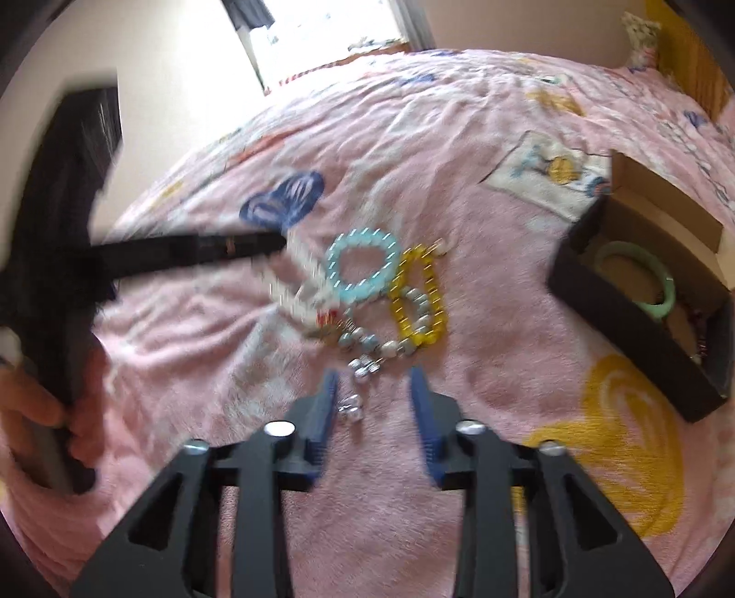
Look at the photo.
The spot at pixel (578,186) and the spot at pixel (221,417): which one is nearer to the camera? Answer in JSON. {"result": "spot at pixel (221,417)"}
Is the spot at pixel (432,385) farther from the camera than the spot at pixel (351,283), or is it the other way around? Answer in JSON. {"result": "spot at pixel (351,283)"}
Could you estimate how far the spot at pixel (373,427) is from the camera (metres)? Answer in JSON. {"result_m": 0.145}
how far away is the spot at pixel (219,379) from the camera in this shot
Use metres. Answer in JSON. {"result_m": 0.184}
Camera distance of the spot at pixel (368,80) (metres)? Answer in JSON. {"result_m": 0.629}
Please give distance of the spot at pixel (432,385) from the spot at pixel (351,283). Use metres. Answer in JSON. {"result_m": 0.099}
